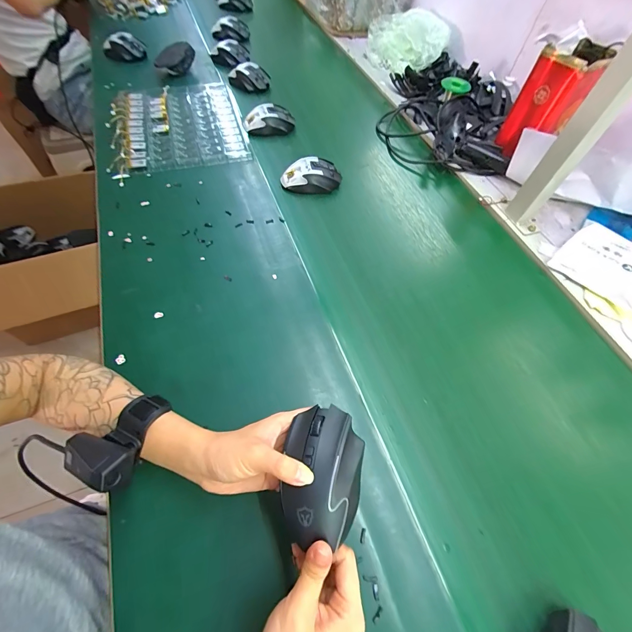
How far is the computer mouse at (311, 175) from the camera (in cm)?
61.2
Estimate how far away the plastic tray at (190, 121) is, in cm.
68.1
